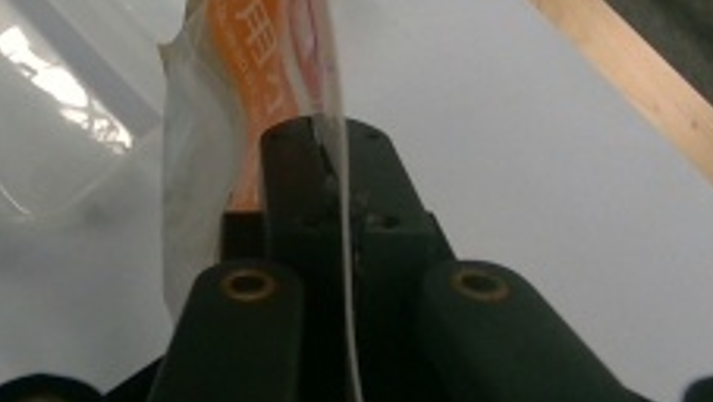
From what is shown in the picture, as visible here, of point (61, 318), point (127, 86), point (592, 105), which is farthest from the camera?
point (592, 105)

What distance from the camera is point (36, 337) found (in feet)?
0.865

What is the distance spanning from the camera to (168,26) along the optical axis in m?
0.316

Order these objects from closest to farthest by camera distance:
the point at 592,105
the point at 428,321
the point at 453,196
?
1. the point at 428,321
2. the point at 453,196
3. the point at 592,105

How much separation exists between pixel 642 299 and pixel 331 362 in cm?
31.0

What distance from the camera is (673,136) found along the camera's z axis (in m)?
0.415

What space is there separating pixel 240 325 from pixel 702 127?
0.417 metres

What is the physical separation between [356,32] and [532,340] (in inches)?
11.76

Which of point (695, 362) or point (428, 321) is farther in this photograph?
point (695, 362)

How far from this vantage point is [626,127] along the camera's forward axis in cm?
38.3

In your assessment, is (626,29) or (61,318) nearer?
(61,318)

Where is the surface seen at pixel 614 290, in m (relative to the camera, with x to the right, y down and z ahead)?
(0.121, 0.042, 0.353)

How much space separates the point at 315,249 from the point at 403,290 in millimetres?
11

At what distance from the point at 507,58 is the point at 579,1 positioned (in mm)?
86

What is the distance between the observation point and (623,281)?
356 mm

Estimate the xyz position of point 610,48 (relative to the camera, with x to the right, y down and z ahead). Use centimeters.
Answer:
(14.8, -9.1, 42.0)

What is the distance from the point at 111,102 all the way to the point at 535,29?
0.231 meters

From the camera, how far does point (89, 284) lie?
0.903 ft

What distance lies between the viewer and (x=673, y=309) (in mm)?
361

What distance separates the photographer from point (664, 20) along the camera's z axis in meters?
1.356

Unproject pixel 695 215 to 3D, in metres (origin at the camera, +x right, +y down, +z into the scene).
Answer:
(0.172, 0.006, 0.380)

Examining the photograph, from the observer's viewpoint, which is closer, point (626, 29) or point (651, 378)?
point (651, 378)

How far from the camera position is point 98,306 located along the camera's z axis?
27.4cm
